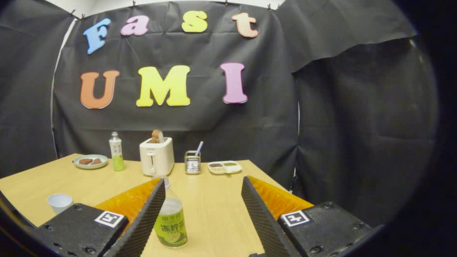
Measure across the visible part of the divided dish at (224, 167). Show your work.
Real size ~ 15.6 cm
Opposite edges: (208, 168), (241, 166)
Apparent size = sqrt((241 - 208)**2 + (168 - 166)**2) = 33 px
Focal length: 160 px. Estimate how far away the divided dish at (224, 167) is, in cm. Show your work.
Depth = focal length * real size / apparent size = 160 * 15.6 / 33 = 75.6 cm
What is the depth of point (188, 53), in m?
0.965
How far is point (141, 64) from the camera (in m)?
0.938
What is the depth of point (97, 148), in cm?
89.0
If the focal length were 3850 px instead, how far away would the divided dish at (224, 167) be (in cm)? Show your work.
Depth = focal length * real size / apparent size = 3850 * 15.6 / 33 = 1820.0 cm
